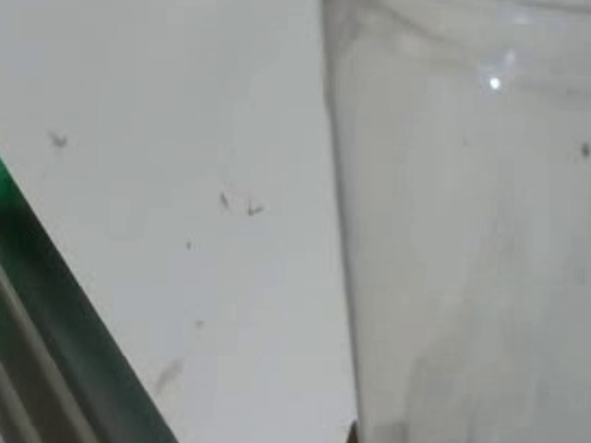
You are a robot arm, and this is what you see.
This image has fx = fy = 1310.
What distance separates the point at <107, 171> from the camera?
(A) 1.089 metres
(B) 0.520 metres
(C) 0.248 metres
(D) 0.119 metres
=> (B)
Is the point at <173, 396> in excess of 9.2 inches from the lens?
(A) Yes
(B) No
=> (A)
